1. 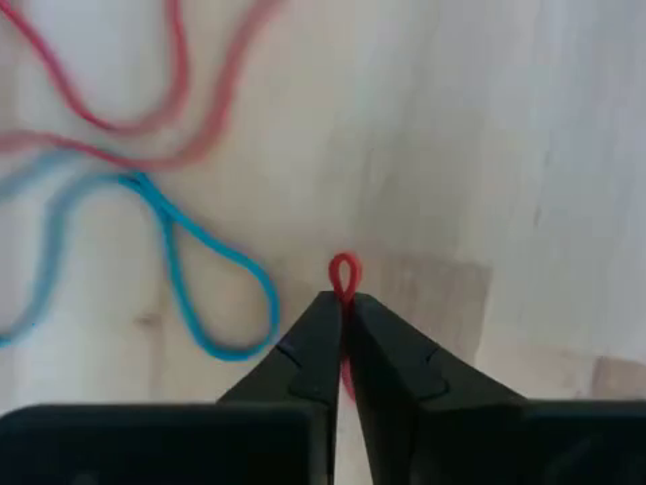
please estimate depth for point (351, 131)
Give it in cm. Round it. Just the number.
11
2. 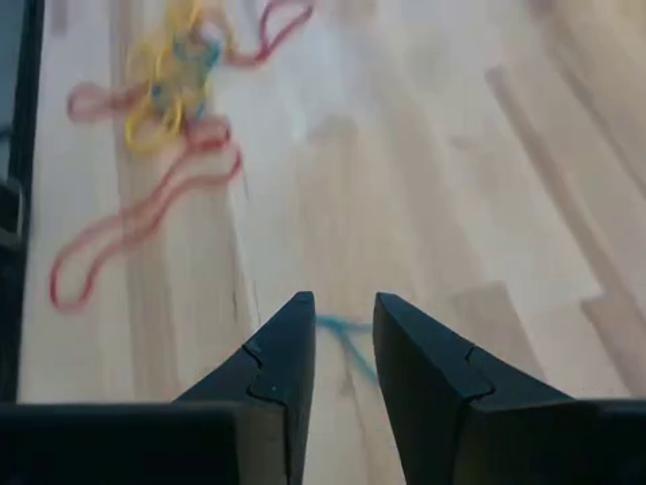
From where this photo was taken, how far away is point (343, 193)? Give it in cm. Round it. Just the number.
26
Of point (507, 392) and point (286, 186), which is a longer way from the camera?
point (286, 186)
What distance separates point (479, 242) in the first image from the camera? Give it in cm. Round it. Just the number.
12
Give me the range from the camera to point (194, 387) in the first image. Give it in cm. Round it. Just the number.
13
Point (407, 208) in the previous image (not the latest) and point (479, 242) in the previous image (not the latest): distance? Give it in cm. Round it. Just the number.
2
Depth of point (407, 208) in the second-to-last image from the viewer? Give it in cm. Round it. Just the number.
12
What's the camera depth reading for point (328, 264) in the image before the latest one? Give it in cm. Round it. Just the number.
12
